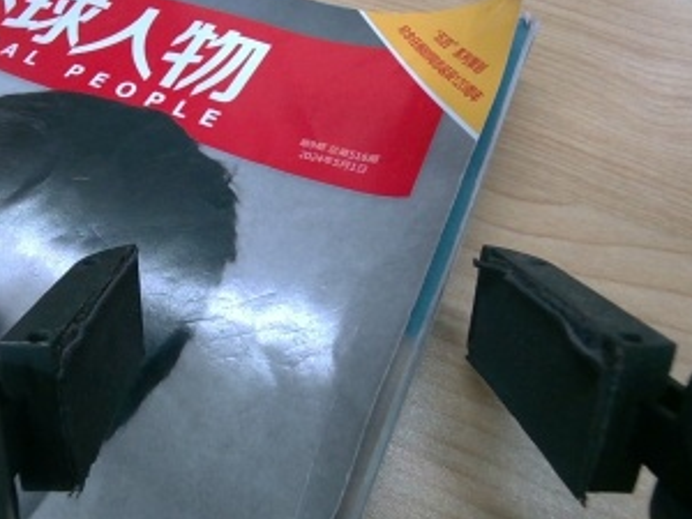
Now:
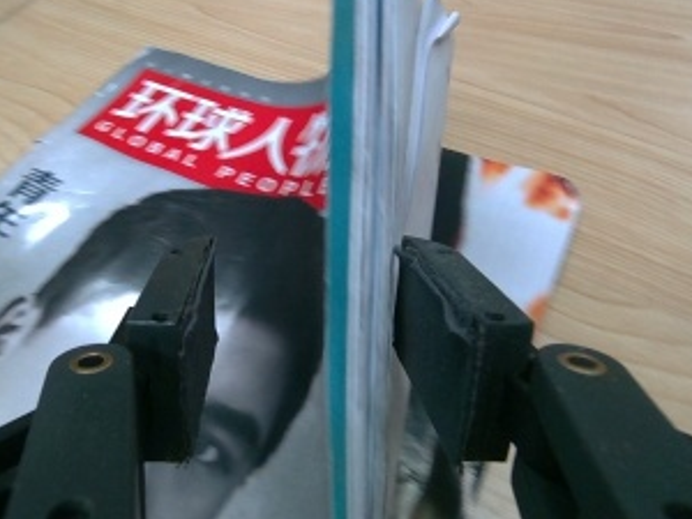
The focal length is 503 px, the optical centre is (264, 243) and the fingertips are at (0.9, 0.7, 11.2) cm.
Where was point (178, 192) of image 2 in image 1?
[13, 97]
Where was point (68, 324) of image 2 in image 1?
out of view
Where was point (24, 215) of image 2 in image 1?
out of view
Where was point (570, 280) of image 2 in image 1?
[489, 178]
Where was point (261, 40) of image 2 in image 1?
out of view
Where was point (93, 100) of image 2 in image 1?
out of view
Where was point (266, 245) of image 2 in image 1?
[124, 165]
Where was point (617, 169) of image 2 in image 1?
[542, 45]
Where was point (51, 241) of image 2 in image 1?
out of view
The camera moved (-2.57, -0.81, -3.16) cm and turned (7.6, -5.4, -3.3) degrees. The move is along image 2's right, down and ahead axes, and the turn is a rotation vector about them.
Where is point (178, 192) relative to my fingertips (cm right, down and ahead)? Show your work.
Same point in image 1: (13, 97)
Lens distortion: small
Without the rotation = (13, 97) rotated by (-7.6, 5.4, 3.3) degrees = (82, 160)
Disparity in x = 82 - 178 = -96 px
Pixels from centre = 82 - 264 = -182 px
Depth = (focal length × move right - pixels from centre × move ahead) / disparity = (503 × (-2.57) - (-182) × (-3.16)) / (-96) = (-1292.71 - 575.12) / (-96) = -1867.83 / (-96) = 19.5 cm
Right of the camera = (x - centre x) × depth / focal length = (178 - 264) × 19.5 / 503 = -3.3 cm
Down from the camera = (y - centre y) × depth / focal length = (192 - 243) × 19.5 / 503 = -2.0 cm
Offset = (right, down, depth) - fingertips = (-3.3, -2.0, 19.5) - (0.9, 0.7, 11.2) = (-4.2, -2.7, 8.3) cm
Is that point where the fingertips would close? no
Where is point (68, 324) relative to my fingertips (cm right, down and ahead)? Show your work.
Same point in image 1: out of view, so can't triangulate
Depth ≈ 16.3 cm
Right of the camera = (x - centre x) × depth / focal length = (68 - 264) × 16.3 / 503 = -6.4 cm
Down from the camera = (y - centre y) × depth / focal length = (324 - 243) × 16.3 / 503 = 2.6 cm
Offset = (right, down, depth) - fingertips = (-6.4, 2.6, 16.3) - (0.9, 0.7, 11.2) = (-7.3, 1.9, 5.1) cm
Is that point where the fingertips would close? no
